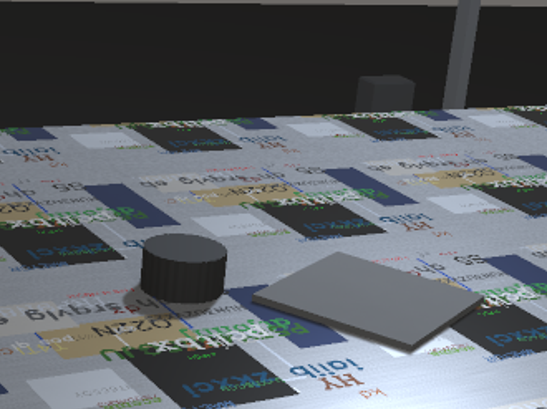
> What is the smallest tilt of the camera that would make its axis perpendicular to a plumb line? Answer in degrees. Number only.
18
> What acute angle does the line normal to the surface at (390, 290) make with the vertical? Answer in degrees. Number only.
0
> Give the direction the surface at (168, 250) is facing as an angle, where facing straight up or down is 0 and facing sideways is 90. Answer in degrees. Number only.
2
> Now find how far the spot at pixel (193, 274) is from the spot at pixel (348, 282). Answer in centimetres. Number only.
9
